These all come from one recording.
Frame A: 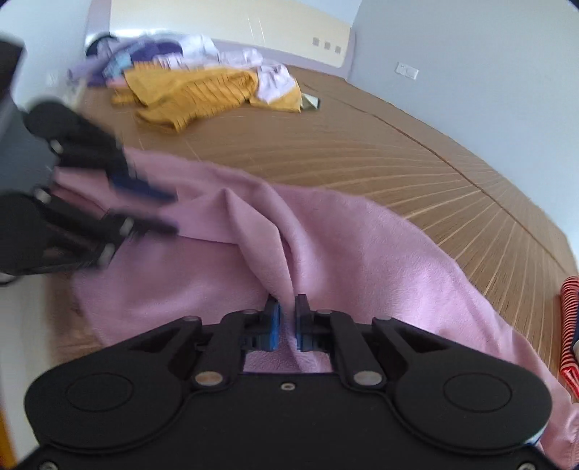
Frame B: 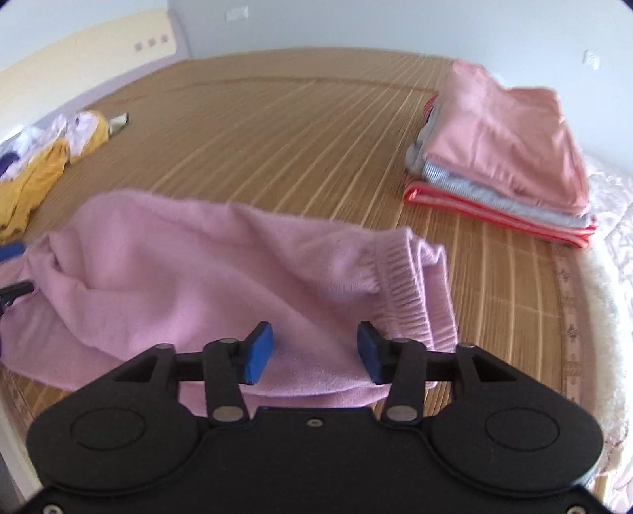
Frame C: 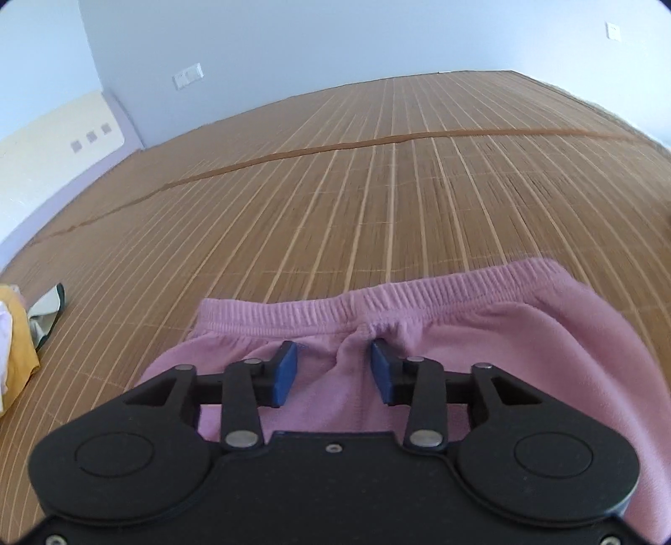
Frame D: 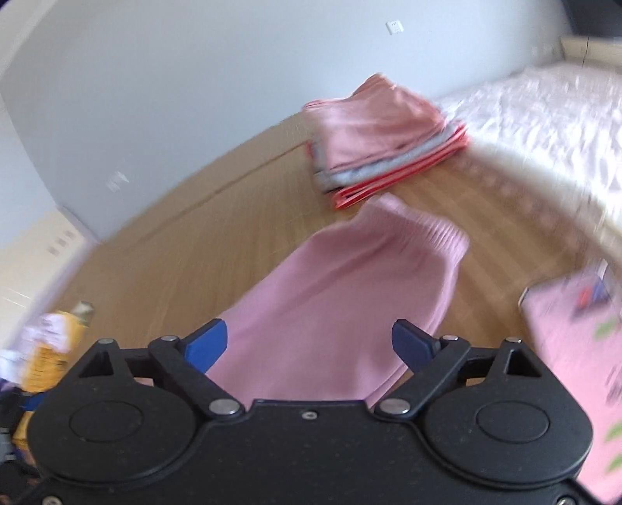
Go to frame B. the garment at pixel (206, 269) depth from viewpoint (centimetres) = 18.8
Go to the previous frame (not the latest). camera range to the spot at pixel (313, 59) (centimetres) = 107.4
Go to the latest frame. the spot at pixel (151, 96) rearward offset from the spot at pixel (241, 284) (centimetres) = 101.4
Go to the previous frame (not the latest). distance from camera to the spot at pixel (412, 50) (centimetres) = 98.2
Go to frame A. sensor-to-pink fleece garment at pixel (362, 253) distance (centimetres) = 18.5
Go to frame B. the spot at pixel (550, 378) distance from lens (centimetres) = 14.6
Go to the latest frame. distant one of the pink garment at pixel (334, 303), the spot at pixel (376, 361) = pink garment at pixel (334, 303)
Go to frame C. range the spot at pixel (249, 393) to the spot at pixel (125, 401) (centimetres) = 3.4
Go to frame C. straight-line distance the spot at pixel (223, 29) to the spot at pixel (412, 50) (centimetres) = 82.2
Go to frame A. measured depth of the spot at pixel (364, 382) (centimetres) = 5.4
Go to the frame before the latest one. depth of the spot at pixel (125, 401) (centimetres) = 6.2
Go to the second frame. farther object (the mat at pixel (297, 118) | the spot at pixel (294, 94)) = spot at pixel (294, 94)
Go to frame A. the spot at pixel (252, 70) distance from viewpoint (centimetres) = 52.7
